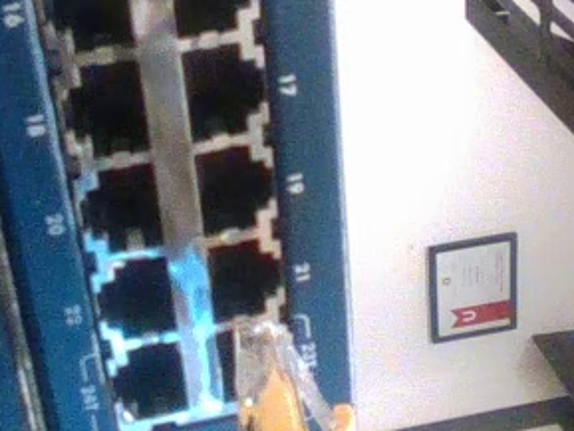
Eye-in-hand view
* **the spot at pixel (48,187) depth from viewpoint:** 14.7cm
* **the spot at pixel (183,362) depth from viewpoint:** 16.5cm
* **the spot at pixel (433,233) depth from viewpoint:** 412.2cm
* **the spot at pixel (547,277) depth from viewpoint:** 433.4cm
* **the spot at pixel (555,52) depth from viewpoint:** 48.9cm
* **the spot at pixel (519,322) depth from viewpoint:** 446.0cm
